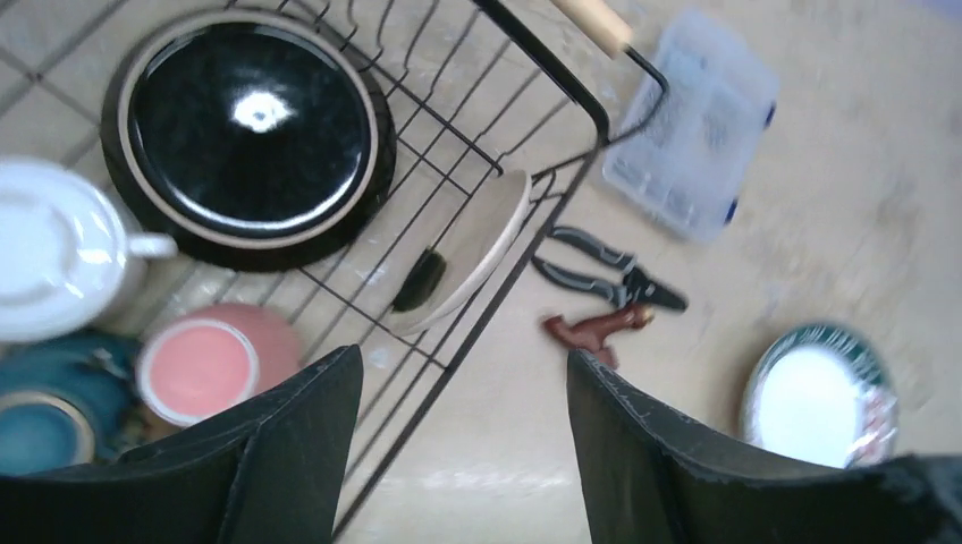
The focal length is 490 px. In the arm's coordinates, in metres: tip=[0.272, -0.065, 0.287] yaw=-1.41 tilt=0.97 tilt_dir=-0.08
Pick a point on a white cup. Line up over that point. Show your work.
White cup: pixel (78, 248)
Spot straight below the gripper: (367, 329)
Gap right in the image ≈ -0.179 m
Gap up in the image ≈ 0.050 m
Image right, in the arm's axes = (cos(yaw), sin(yaw)) = (cos(-1.41), sin(-1.41)) = (0.160, -0.987)
Image up, in the arm's axes = (-sin(yaw), cos(yaw)) = (0.987, 0.160)
Move = gap right × image right + gap up × image up = -0.179 × (0.160, -0.987) + 0.050 × (0.987, 0.160) = (0.021, 0.185) m
New position = tip + move = (0.272, -0.065) + (0.021, 0.185) = (0.293, 0.120) m
Distance to move = √(0.021² + 0.185²) = 0.186 m
Lined up already (within 0.02 m)? 0.186 ≥ 0.02, so no
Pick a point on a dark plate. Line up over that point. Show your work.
Dark plate: pixel (249, 136)
Spot straight below the gripper: (367, 329)
Gap right in the image ≈ -0.093 m
Gap up in the image ≈ 0.140 m
Image right, in the arm's axes = (cos(yaw), sin(yaw)) = (cos(-1.41), sin(-1.41)) = (0.160, -0.987)
Image up, in the arm's axes = (-sin(yaw), cos(yaw)) = (0.987, 0.160)
Move = gap right × image right + gap up × image up = -0.093 × (0.160, -0.987) + 0.140 × (0.987, 0.160) = (0.123, 0.114) m
New position = tip + move = (0.272, -0.065) + (0.123, 0.114) = (0.395, 0.049) m
Distance to move = √(0.123² + 0.114²) = 0.168 m
Lined up already (within 0.02 m)? 0.168 ≥ 0.02, so no
